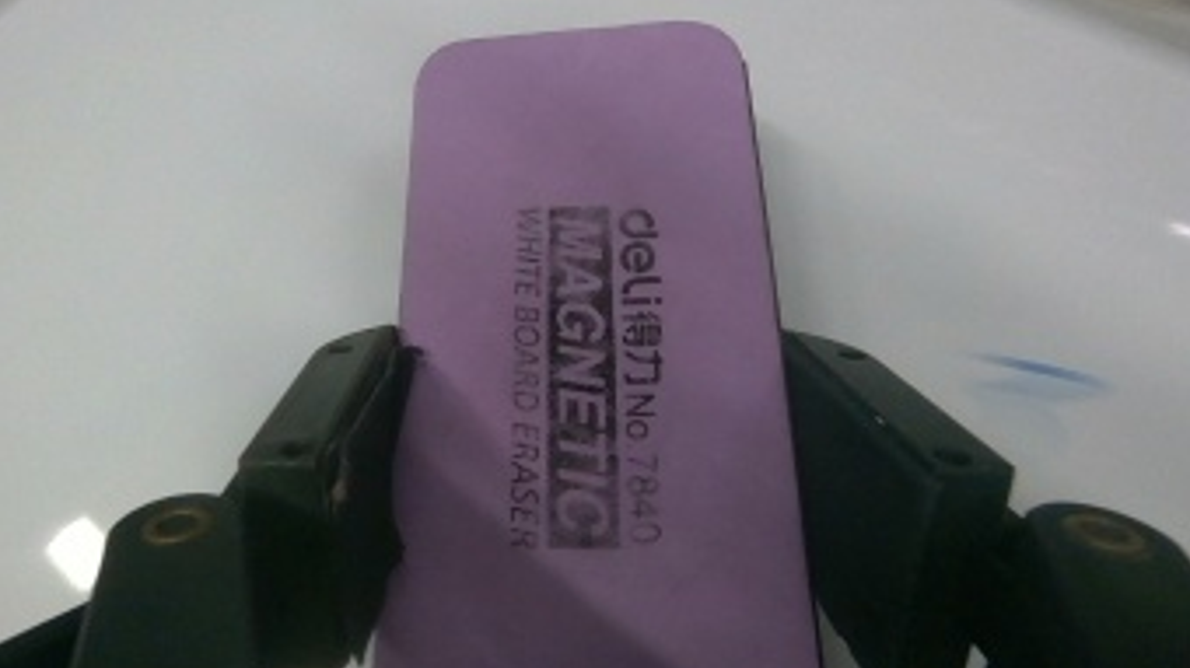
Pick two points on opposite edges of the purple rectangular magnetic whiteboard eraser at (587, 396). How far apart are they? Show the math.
True span ≈ 4.1 cm
Edges: (411, 396), (782, 396)
Span in the image = 782 - 411 = 371 px
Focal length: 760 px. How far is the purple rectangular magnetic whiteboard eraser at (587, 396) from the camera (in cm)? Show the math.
Distance from the camera = focal length * true span / span in the image = 760 * 4.1 / 371 = 8.4 cm
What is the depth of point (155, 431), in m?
0.13
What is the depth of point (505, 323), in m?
0.09
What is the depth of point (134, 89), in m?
0.16
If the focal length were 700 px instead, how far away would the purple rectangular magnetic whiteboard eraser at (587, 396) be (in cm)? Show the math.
Distance from the camera = focal length * true span / span in the image = 700 * 4.1 / 371 = 7.7 cm
